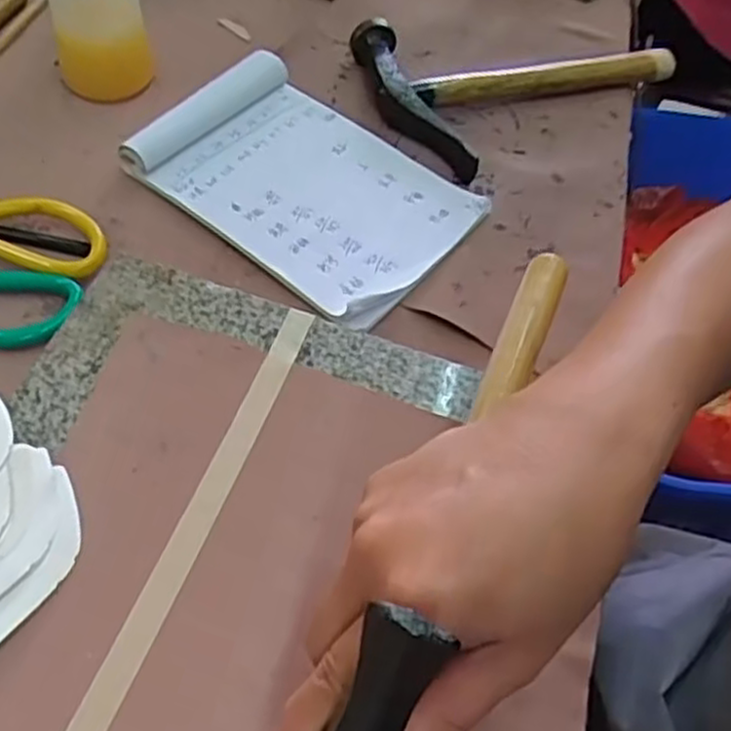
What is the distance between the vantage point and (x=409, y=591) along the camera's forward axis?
0.204 metres

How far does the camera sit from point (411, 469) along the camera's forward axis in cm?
24.7

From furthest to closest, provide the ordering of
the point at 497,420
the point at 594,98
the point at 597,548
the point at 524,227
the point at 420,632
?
the point at 594,98 > the point at 524,227 > the point at 497,420 > the point at 597,548 > the point at 420,632

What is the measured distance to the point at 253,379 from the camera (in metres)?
0.379

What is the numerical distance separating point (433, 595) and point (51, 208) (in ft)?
1.152

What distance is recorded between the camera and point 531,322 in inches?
12.24

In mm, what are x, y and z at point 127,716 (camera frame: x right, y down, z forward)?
(-94, 139, 280)

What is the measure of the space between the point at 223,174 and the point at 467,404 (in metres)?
0.225

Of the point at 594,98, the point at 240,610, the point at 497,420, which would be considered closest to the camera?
the point at 497,420

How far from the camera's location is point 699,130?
99.1 cm

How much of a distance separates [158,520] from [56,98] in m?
0.354

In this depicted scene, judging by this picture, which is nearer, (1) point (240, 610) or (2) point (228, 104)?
(1) point (240, 610)

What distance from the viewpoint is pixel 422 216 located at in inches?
19.41

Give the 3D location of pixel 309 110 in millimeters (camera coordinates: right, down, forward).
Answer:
(-41, -179, 531)

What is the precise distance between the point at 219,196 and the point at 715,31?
0.786m

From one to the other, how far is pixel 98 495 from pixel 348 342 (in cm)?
15.2

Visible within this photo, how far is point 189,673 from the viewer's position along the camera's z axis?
0.975 ft

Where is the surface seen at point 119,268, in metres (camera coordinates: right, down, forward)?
(-0.140, -0.055, 0.412)

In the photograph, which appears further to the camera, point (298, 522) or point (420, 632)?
point (298, 522)

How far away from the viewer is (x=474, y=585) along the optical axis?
204 mm

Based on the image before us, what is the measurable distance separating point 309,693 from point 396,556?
5.3cm

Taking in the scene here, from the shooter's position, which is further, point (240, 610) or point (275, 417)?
point (275, 417)

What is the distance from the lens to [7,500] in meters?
0.310
